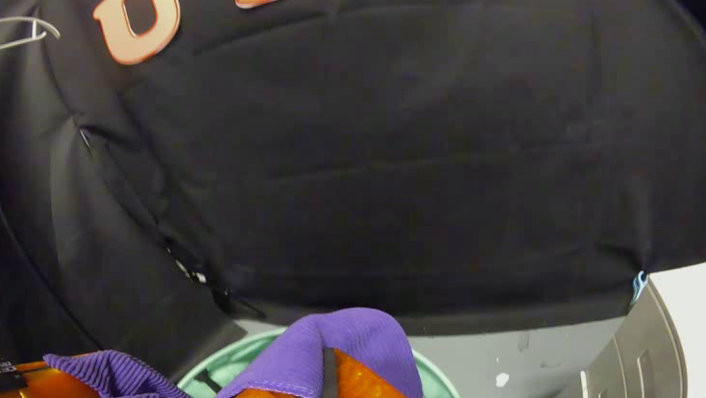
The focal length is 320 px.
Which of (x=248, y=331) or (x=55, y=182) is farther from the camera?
(x=248, y=331)

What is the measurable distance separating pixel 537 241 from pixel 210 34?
103.2 cm

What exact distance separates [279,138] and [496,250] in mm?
660

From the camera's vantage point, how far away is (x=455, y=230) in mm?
769

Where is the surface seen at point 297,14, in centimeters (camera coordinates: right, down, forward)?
(-10.2, -45.8, 55.2)

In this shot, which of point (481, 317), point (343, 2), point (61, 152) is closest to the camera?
point (343, 2)

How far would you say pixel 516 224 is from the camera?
74.2 centimetres

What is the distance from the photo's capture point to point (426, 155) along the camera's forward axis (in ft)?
2.266

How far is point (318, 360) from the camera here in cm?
11.2

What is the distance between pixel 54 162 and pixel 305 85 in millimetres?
778

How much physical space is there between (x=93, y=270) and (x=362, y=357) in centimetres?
91.6

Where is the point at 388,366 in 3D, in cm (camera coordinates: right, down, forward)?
(2.1, 9.5, 13.4)

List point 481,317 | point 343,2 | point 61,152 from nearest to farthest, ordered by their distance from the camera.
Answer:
point 343,2 → point 61,152 → point 481,317

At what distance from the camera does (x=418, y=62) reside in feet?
1.961

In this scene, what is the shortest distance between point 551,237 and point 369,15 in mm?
786

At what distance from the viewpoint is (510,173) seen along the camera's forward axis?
0.685 metres

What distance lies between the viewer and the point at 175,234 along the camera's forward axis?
88.8 centimetres

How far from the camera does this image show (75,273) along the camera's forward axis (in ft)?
1.961

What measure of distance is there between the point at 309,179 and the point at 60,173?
2.480 ft

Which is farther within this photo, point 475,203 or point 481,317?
point 481,317

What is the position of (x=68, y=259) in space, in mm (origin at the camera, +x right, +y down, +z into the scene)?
(-809, 175, 585)

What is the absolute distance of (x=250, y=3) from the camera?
0.531 m

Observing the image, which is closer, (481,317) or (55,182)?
(55,182)
